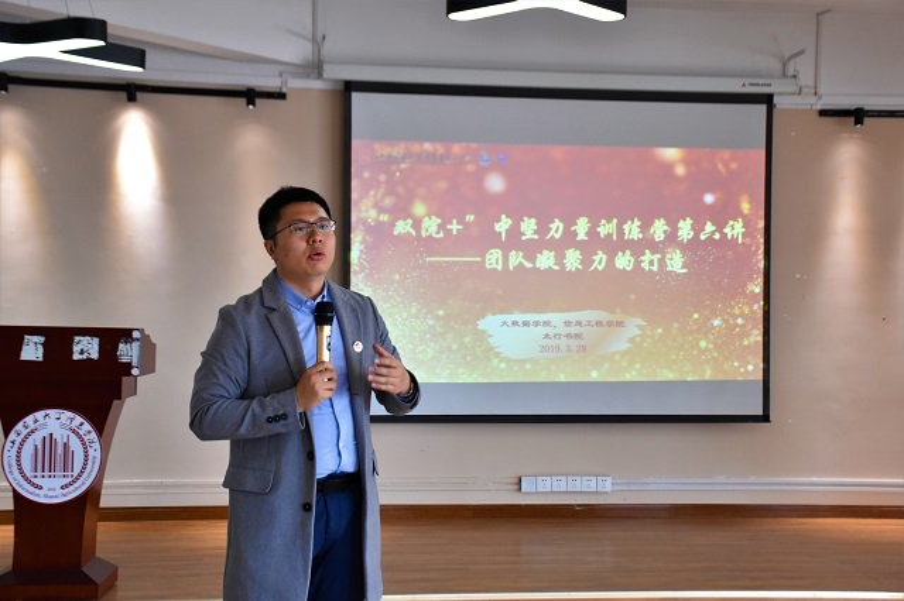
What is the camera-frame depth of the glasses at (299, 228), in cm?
333.0
